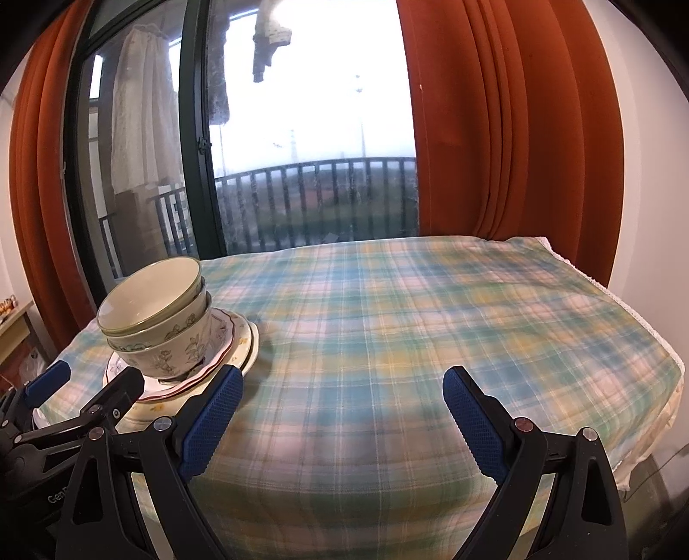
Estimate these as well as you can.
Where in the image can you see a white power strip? No white power strip in view, so I can't say.
Is a plaid cloth in the frame? (yes/no) Yes.
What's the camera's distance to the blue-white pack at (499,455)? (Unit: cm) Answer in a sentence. I can't answer that: there isn't a blue-white pack in the photo.
